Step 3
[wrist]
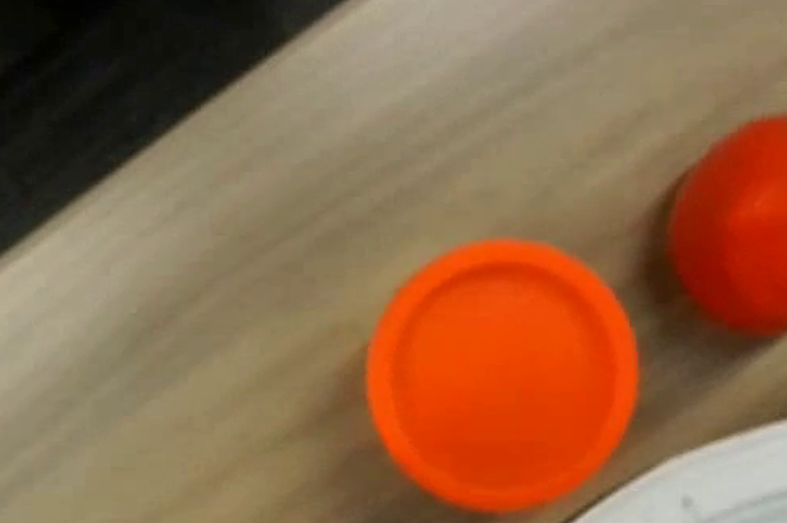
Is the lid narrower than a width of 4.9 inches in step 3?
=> yes
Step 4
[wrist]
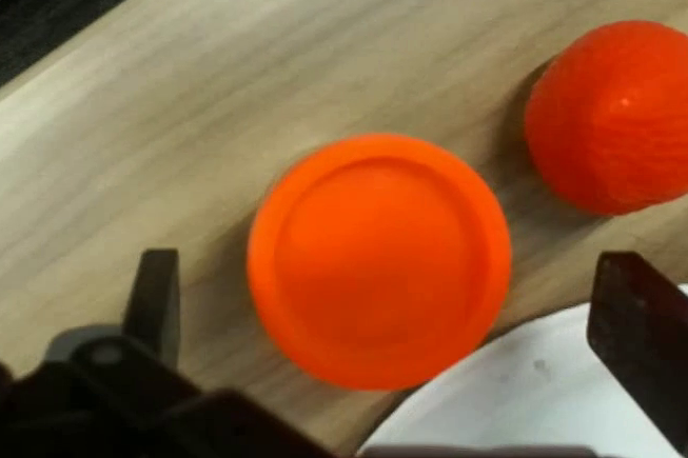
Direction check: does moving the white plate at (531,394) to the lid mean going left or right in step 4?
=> left
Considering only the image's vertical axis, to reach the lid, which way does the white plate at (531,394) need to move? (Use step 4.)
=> up
